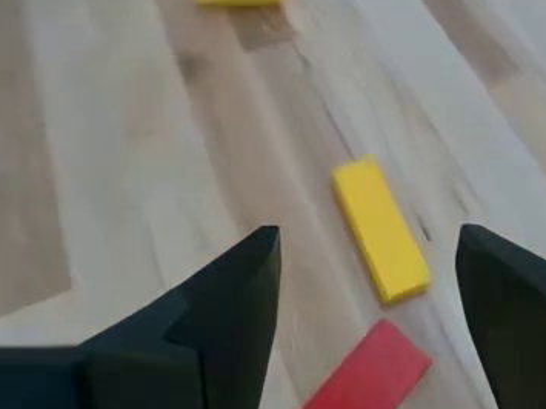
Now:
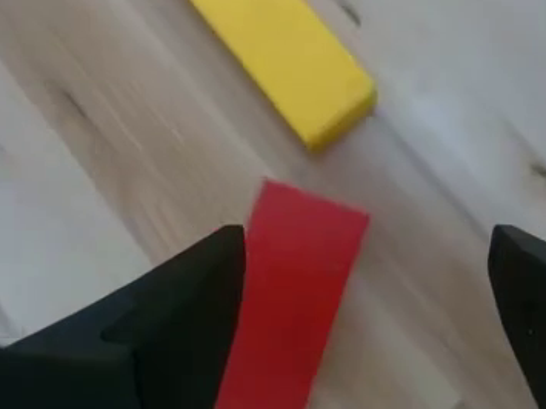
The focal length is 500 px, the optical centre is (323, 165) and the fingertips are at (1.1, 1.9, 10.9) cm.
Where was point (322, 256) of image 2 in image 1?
[390, 370]
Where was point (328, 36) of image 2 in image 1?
[414, 244]
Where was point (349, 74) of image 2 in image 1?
[420, 269]
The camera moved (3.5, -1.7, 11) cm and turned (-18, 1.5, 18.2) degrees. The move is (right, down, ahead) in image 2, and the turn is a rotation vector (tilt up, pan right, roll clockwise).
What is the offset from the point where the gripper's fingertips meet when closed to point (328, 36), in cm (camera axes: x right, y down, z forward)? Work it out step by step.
Match in image 1: (414, 244)
Lens distortion: small
With the camera's turn undone = (414, 244) rotated by (18, -1.5, -18.2) degrees = (397, 58)
Disparity in x = 397 - 328 = 69 px
Pixels from centre = 397 - 323 = 74 px
Depth = (focal length × move right - pixels from centre × move ahead) / disparity = (500 × 3.5 - 74 × 11) / 69 = (1750 - 814) / 69 = 936 / 69 = 13.6 cm
Right of the camera = (x - centre x) × depth / focal length = (328 - 323) × 13.6 / 500 = 0.1 cm
Down from the camera = (y - centre y) × depth / focal length = (36 - 165) × 13.6 / 500 = -3.5 cm
From the fingertips = (right, down, depth) - fingertips = (0.1, -3.5, 13.6) - (1.1, 1.9, 10.9) = (-1.0, -5.4, 2.7) cm
Between the fingers? no
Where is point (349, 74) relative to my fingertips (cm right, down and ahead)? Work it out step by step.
Match in image 1: (420, 269)
Lens distortion: small
With the camera's turn undone = (420, 269) rotated by (18, -1.5, -18.2) degrees = (409, 80)
Disparity in x = 409 - 349 = 60 px
Pixels from centre = 409 - 323 = 86 px
Depth = (focal length × move right - pixels from centre × move ahead) / disparity = (500 × 3.5 - 86 × 11) / 60 = (1750 - 946) / 60 = 804 / 60 = 13.4 cm
Right of the camera = (x - centre x) × depth / focal length = (349 - 323) × 13.4 / 500 = 0.7 cm
Down from the camera = (y - centre y) × depth / focal length = (74 - 165) × 13.4 / 500 = -2.4 cm
From the fingertips = (right, down, depth) - fingertips = (0.7, -2.4, 13.4) - (1.1, 1.9, 10.9) = (-0.4, -4.3, 2.5) cm
Between the fingers? no
